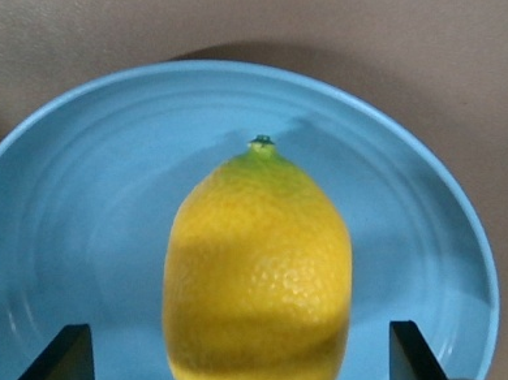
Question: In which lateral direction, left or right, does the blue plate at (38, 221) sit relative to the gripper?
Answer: left

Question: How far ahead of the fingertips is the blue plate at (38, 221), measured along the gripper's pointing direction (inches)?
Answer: 1.0 in

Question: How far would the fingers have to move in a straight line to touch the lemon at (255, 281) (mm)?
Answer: 33 mm

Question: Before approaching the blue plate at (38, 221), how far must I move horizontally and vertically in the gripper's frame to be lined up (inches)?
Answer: left 3.0 in / up 1.1 in

